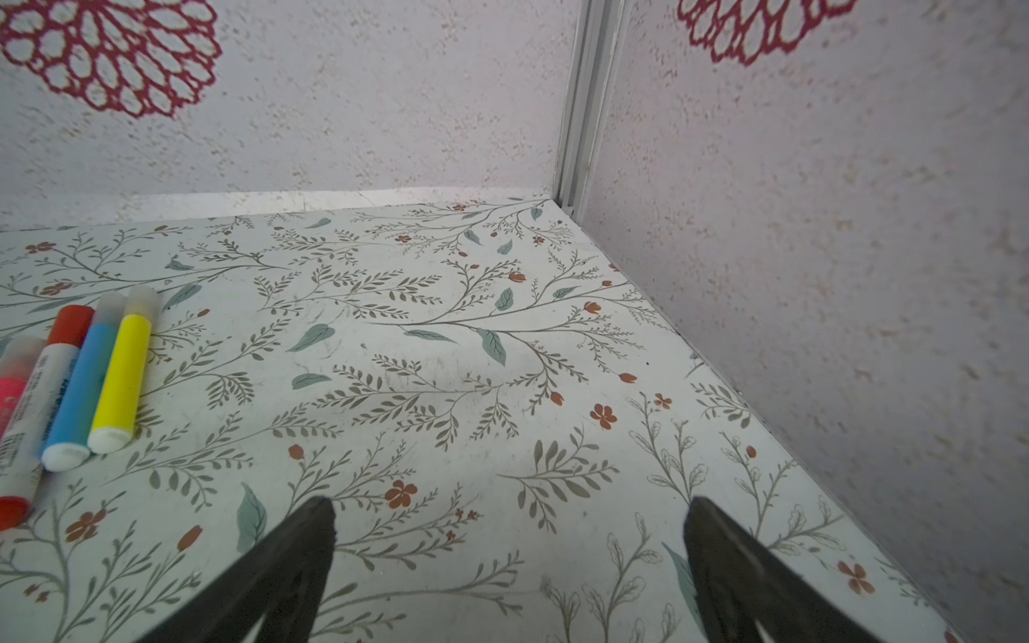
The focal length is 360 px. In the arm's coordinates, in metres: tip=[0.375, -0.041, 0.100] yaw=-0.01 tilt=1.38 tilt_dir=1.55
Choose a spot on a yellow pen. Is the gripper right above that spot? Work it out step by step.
Yellow pen: at (112, 430)
Going straight down, the gripper lands at: (495, 624)
Error right in the image ~ -0.200 m
Error up in the image ~ 0.070 m
Image right, in the arm's axes = (cos(yaw), sin(yaw)) = (cos(-0.01), sin(-0.01)) = (1.000, -0.010)
Image up, in the arm's axes = (-sin(yaw), cos(yaw)) = (0.010, 1.000)
Move = error right * image right + error up * image up = -0.200 * (1.000, -0.010) + 0.070 * (0.010, 1.000) = (-0.199, 0.072) m
New position = tip + move = (0.375, -0.041) + (-0.199, 0.072) = (0.176, 0.031) m
Distance to move = sqrt((-0.199)**2 + 0.072**2) = 0.212 m
Lined up (within 0.02 m)? 0.212 >= 0.02, so no
